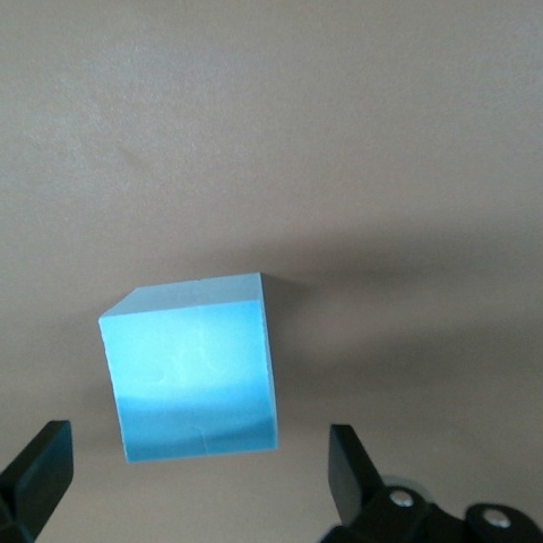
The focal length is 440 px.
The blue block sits 39 millimetres from the gripper's fingertips.
